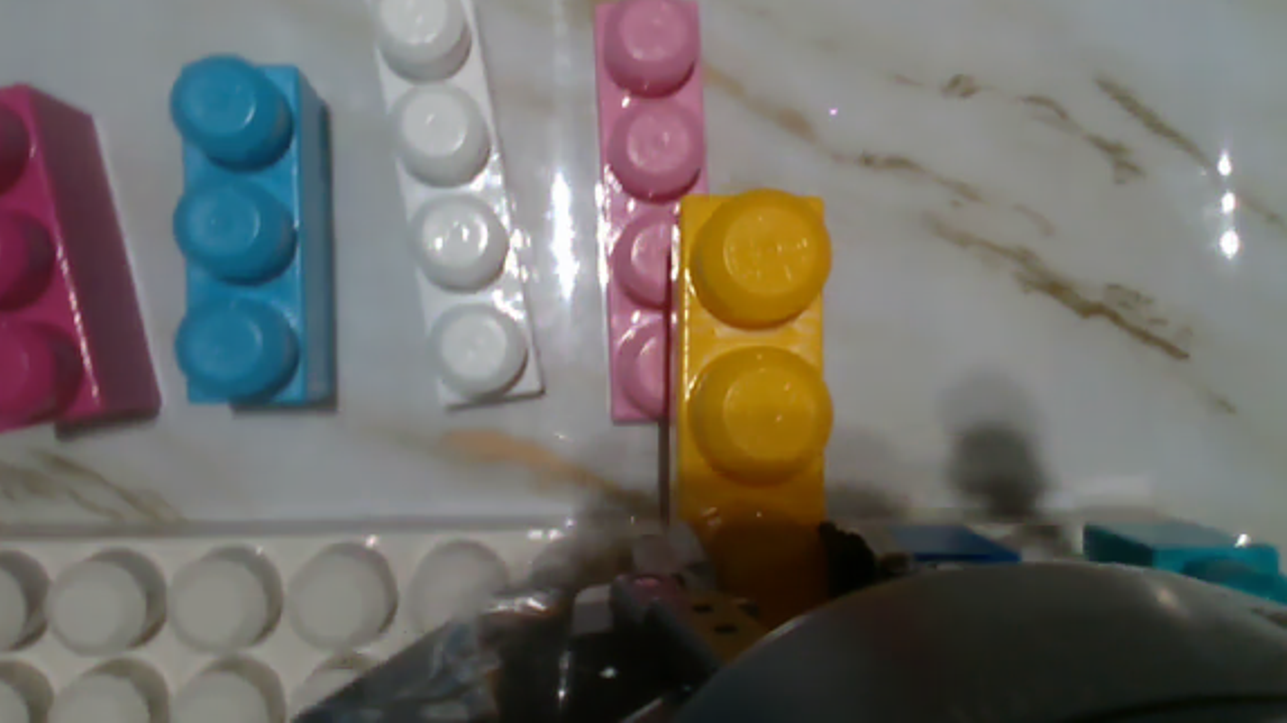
the blue brick at pixel (250,115) estimated length: 0.087 metres
the pink brick at pixel (645,25) camera depth: 0.279 metres
the blue brick at pixel (250,115) camera depth: 0.260 metres
